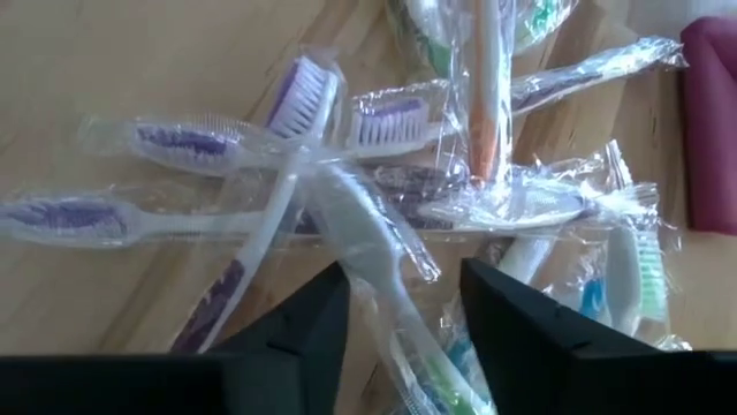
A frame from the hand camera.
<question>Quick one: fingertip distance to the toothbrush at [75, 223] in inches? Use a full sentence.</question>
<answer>The gap from the gripper tips to the toothbrush at [75, 223] is around 3.7 in.</answer>
